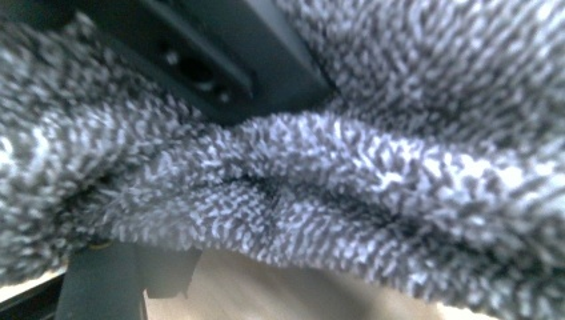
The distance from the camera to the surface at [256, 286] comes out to 9.3 cm.
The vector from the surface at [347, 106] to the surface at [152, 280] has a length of 6.4 cm.
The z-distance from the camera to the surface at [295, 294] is 9.2 cm.
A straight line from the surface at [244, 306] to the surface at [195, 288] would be 1.7 cm long.
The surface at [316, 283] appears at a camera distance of 9.3 cm.
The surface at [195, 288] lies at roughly 9.2 cm from the camera.
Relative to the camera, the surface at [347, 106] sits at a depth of 6.1 cm.
